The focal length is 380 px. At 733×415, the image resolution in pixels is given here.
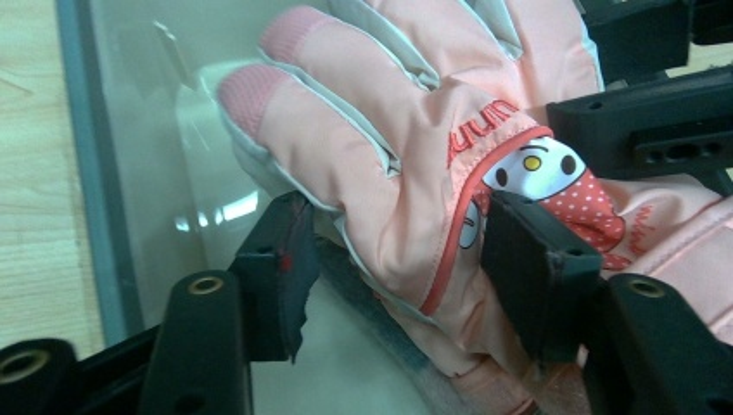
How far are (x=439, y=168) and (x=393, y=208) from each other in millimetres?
14

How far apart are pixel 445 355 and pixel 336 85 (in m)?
0.076

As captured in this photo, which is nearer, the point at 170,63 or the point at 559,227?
the point at 559,227

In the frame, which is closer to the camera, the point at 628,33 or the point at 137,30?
the point at 628,33

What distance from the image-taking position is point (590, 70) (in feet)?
0.316

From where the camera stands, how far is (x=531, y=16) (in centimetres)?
9.1

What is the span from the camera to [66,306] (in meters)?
0.159

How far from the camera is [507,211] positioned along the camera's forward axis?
0.261 ft

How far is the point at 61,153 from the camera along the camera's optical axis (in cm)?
17.7

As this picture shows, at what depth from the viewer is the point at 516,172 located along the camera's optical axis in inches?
3.37

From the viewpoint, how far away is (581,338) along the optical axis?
6.8 centimetres

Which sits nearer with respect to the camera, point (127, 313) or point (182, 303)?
point (182, 303)

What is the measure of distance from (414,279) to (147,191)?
89mm

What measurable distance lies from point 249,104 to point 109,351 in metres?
0.058

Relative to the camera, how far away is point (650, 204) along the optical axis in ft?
0.281

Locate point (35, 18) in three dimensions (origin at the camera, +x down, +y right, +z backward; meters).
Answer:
(-0.099, -0.172, -0.194)

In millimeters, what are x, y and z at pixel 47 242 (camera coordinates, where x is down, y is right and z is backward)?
(15, -141, -164)

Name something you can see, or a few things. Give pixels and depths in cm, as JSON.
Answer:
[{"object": "glove", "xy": [405, 163], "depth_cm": 8.5}]
